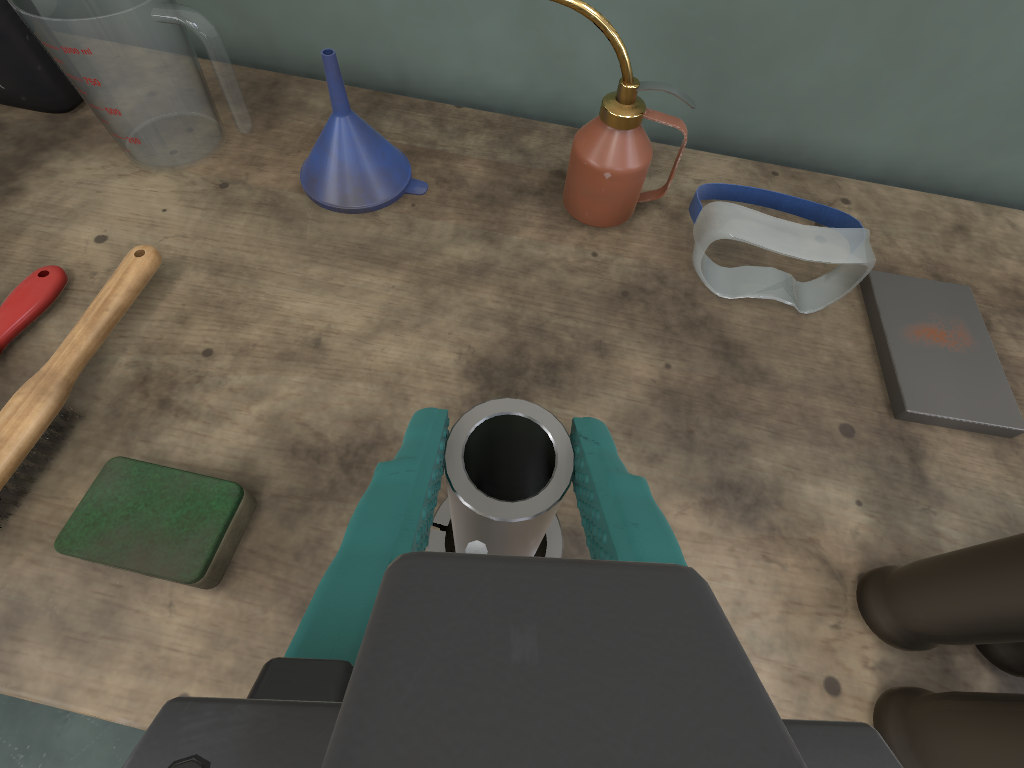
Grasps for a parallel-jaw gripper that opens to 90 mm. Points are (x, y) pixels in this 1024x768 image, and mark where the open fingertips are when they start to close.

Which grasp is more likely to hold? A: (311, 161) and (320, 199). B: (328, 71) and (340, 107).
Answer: B

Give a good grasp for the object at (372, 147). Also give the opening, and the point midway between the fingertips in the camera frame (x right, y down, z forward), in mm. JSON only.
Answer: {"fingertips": [[319, 92], [354, 88]], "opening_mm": 31, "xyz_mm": [-159, -266, 455]}

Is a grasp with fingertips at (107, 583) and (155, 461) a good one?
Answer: Yes

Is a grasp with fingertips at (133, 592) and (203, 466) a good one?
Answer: Yes

